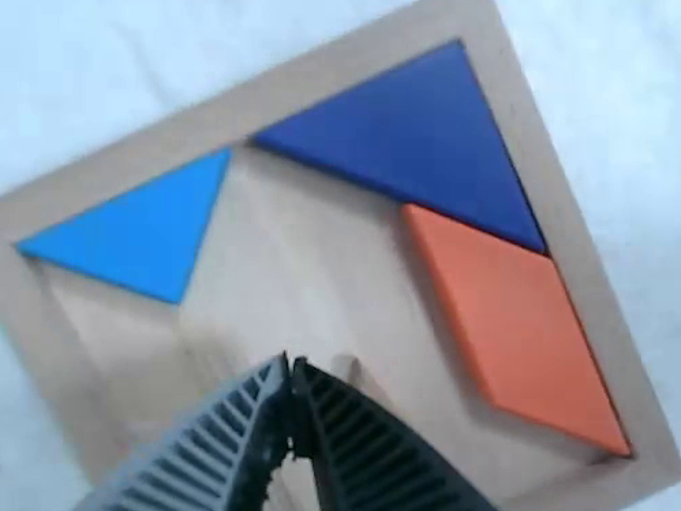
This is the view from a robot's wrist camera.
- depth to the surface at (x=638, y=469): 14.2 cm
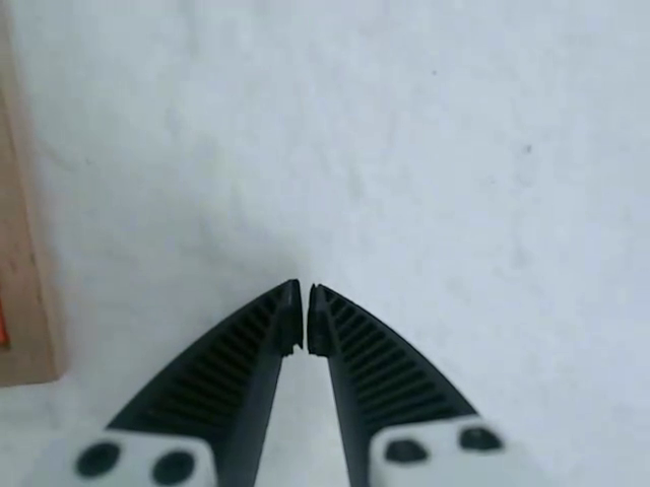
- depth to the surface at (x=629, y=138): 12.9 cm
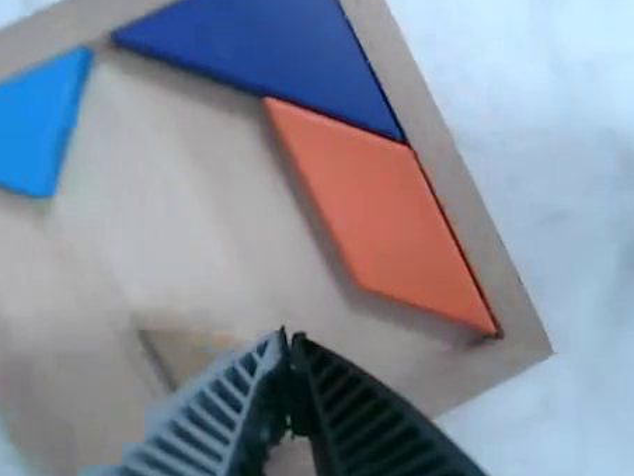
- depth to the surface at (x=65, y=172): 14.5 cm
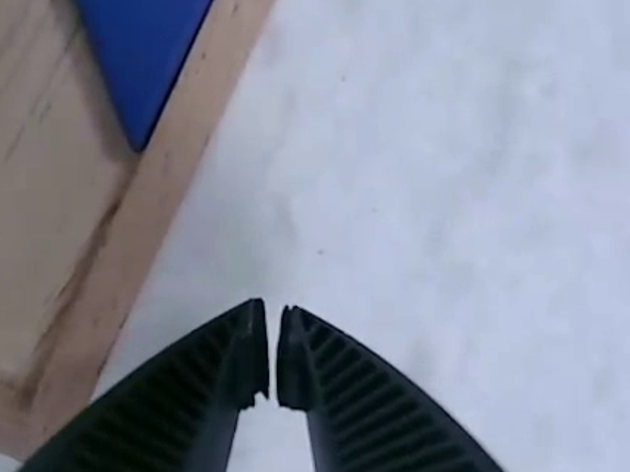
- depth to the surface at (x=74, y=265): 12.7 cm
